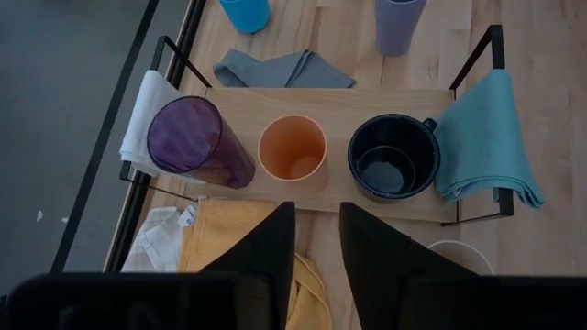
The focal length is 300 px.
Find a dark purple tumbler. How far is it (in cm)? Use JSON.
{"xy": [196, 149], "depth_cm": 38.0}
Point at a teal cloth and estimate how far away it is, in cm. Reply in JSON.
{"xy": [483, 160], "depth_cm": 28.4}
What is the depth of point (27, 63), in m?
1.879
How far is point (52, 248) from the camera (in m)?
1.479
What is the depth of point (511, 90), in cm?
28.8
